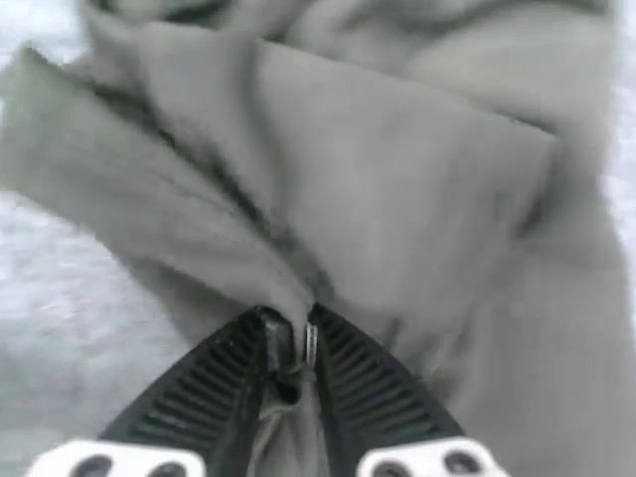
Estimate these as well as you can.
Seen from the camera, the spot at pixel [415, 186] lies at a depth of 0.12 m.
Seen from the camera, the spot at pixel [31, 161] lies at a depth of 0.11 m.
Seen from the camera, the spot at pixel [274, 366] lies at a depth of 0.12 m.
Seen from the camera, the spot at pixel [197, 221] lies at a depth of 0.12 m.
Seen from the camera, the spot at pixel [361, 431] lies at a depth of 0.08 m.
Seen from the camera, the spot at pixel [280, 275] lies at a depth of 0.12 m.
